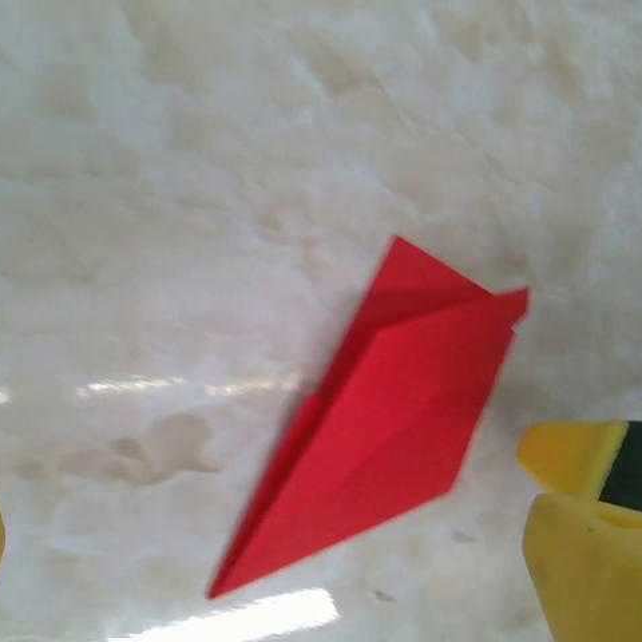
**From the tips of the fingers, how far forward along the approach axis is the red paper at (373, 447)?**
12.5 cm from the fingertips.

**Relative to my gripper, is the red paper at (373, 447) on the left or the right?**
Right for the red paper at (373, 447).

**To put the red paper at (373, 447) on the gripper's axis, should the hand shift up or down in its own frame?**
It's down.

